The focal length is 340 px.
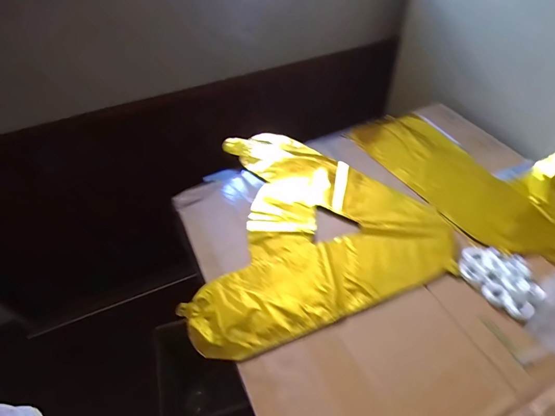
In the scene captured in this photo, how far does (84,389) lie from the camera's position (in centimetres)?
141.3

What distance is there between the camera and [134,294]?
1.340 m

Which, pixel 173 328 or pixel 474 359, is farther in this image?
pixel 173 328

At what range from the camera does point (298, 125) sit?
1.148 metres

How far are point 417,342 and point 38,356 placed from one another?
149.8 centimetres

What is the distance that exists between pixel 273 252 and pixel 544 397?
0.333m

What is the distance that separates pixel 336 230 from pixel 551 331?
27.5 cm

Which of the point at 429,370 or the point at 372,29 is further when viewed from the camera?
the point at 372,29

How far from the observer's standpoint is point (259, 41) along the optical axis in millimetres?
977

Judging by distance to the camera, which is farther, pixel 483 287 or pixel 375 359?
pixel 483 287

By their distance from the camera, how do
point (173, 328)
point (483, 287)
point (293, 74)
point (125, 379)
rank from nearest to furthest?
point (483, 287) → point (173, 328) → point (293, 74) → point (125, 379)

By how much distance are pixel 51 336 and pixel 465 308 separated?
1.482m

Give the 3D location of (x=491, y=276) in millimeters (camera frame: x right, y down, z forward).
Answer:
(270, 87, 428)

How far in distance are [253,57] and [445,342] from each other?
2.949ft

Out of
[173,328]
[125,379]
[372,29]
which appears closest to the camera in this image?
[173,328]

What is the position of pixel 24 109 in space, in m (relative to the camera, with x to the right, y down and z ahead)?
(-0.480, -0.187, 0.644)

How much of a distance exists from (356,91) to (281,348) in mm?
967

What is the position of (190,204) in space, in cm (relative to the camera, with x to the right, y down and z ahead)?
(-14.6, -0.6, 56.5)

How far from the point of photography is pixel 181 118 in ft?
3.039

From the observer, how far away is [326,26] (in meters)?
1.104

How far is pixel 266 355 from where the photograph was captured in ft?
1.258

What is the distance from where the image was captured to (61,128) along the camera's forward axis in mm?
824

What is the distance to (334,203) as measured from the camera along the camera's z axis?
529 millimetres
